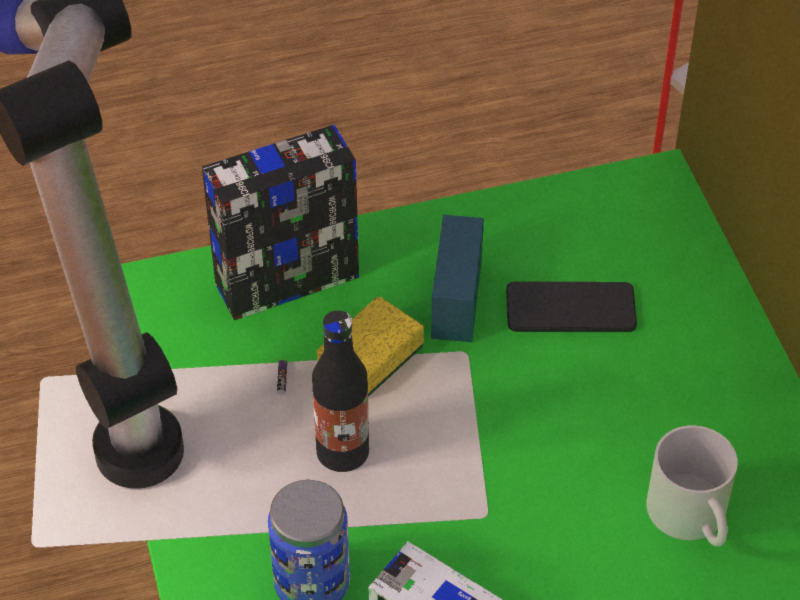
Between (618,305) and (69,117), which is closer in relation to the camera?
(69,117)

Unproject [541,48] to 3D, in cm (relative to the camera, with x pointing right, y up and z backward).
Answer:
(27.4, 48.6, -367.1)

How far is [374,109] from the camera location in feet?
11.693

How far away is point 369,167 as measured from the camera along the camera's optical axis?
3.468 metres

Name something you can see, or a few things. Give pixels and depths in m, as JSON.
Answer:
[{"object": "jar", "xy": [309, 542], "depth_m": 1.910}, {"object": "sponge", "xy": [383, 340], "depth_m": 2.200}]

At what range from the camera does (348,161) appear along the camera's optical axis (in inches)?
84.72

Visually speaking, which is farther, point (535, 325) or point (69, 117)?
point (535, 325)

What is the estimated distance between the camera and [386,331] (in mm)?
2209

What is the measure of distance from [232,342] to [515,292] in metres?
0.345

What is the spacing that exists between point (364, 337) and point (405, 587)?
0.364 m

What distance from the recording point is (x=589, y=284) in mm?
2296

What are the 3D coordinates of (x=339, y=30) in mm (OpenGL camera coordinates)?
(-118, 526, -3704)

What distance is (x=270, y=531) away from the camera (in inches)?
76.25

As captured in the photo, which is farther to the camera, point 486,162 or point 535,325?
point 486,162

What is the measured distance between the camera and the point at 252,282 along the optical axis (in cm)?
223.3

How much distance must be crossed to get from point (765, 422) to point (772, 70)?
0.401m

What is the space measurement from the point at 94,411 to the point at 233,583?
23.8 centimetres

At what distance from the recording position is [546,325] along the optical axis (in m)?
2.255
